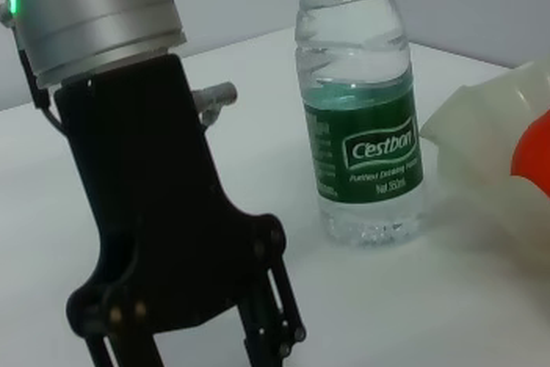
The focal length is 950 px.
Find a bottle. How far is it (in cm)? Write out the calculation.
Position in the image: (359, 123)
Opposite edges: (298, 82), (411, 67)
Size in the image = √((411 − 298)² + (82 − 67)²) = 114 px
Physical size ≈ 5.9 cm
Depth = focal length × physical size / size in the image = 950 × 5.9 / 114 = 49.2 cm
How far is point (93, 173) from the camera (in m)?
0.32
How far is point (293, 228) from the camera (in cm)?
56.1
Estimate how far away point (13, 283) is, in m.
0.56
